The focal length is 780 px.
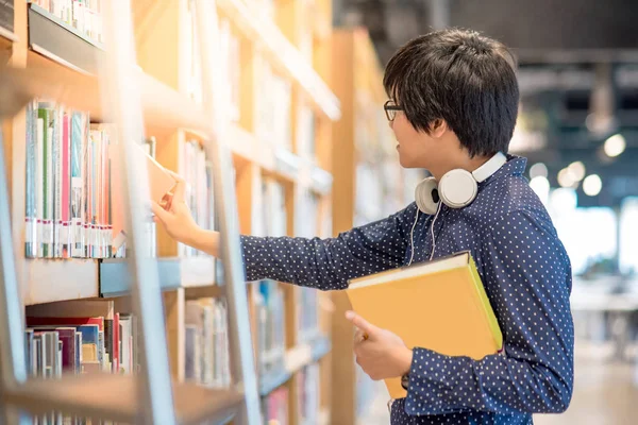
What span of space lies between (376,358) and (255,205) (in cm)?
140

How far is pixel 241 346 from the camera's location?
1142 millimetres

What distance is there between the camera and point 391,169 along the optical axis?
290 inches

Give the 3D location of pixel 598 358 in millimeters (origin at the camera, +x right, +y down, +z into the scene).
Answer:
(3895, 2040, 10922)

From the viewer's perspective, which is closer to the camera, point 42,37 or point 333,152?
point 42,37

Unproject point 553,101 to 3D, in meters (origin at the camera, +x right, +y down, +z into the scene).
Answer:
(3.84, -1.82, 12.83)

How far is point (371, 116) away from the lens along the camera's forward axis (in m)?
5.76

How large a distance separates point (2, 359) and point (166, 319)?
2.99 feet

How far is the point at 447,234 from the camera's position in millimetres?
1467

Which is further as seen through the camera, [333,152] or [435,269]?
[333,152]

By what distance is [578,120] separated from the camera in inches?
623

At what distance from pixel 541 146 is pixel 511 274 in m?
10.9

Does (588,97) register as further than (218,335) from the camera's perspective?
Yes

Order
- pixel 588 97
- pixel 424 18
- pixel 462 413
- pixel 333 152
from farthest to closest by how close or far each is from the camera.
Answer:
pixel 588 97 → pixel 424 18 → pixel 333 152 → pixel 462 413

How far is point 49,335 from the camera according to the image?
1308 millimetres

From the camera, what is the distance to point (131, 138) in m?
0.88

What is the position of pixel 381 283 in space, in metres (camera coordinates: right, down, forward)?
(0.11, 0.12, 1.37)

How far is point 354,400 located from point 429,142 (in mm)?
3090

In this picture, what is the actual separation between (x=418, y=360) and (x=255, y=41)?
1.66 m

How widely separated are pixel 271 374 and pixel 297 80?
1287mm

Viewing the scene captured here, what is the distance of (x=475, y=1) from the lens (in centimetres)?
729

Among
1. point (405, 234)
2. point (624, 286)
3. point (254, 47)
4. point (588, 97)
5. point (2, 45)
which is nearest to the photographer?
point (2, 45)

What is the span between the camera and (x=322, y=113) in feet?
13.7
